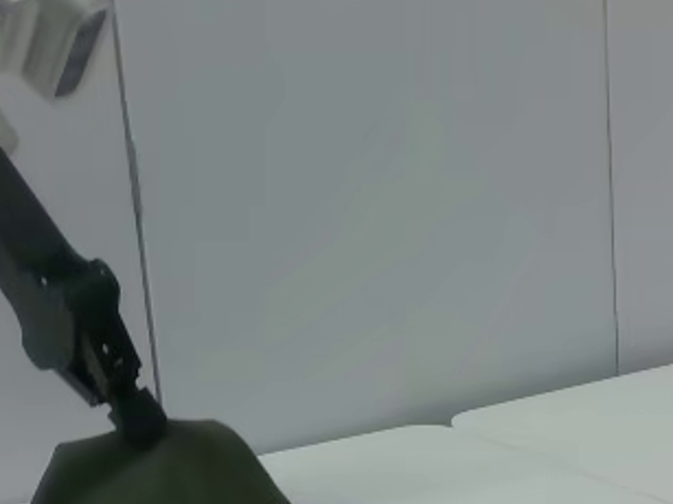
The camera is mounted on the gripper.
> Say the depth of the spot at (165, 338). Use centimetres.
89.8 centimetres
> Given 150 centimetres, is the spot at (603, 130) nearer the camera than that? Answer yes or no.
Yes
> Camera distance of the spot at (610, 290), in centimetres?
106.9 centimetres
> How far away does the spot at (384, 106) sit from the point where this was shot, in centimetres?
95.4 centimetres
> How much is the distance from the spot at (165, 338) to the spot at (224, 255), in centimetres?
7.0 centimetres
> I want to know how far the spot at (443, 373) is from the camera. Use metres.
1.006 metres
